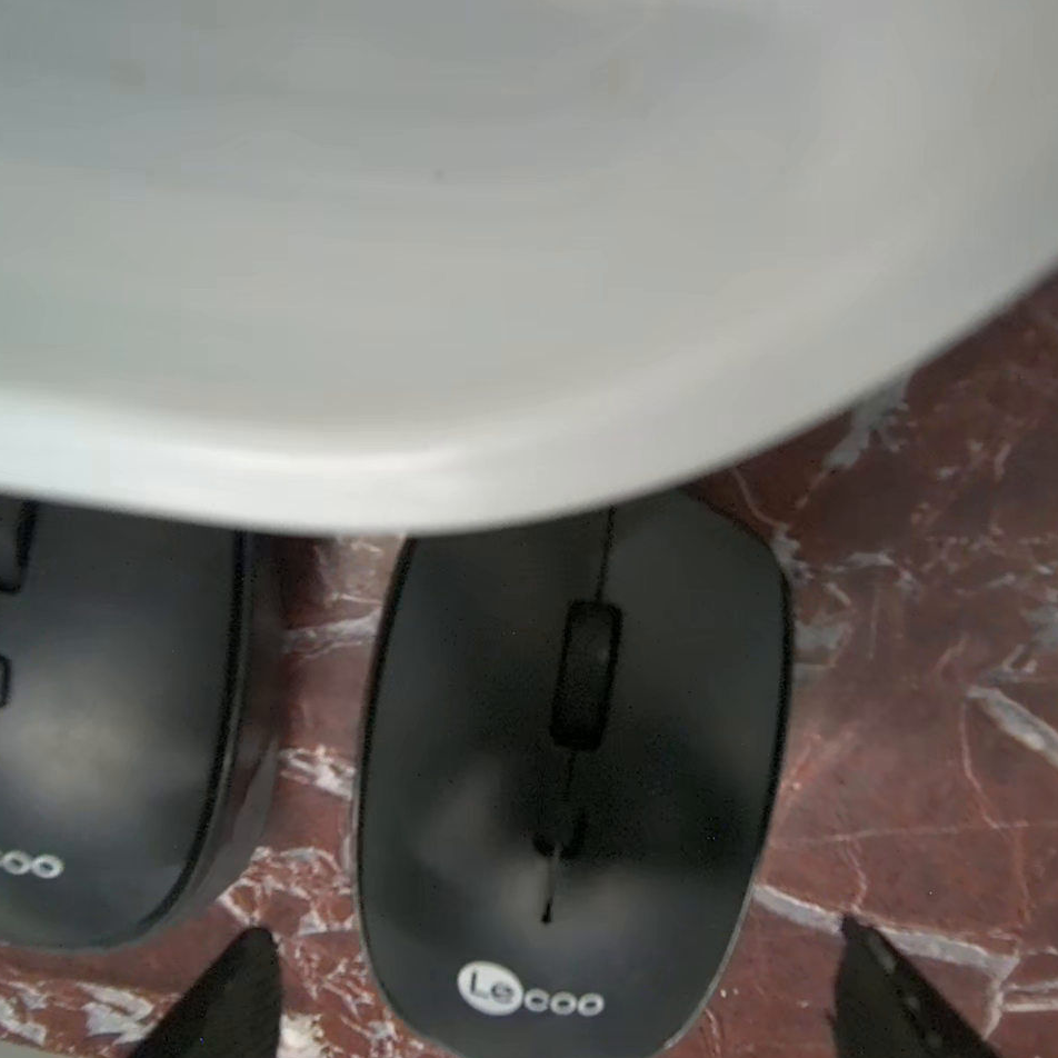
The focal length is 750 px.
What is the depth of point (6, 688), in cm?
9.3
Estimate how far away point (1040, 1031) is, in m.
0.145
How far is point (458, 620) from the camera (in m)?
0.096
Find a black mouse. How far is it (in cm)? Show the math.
Pixel: (576, 721)
Edge pixels: (362, 751), (772, 804)
Apparent span = √((772 - 362)² + (804 - 751)²) = 413 px
Real span ≈ 5.6 cm
Distance from the camera = focal length × real span / apparent span = 750 × 5.6 / 413 = 10.2 cm
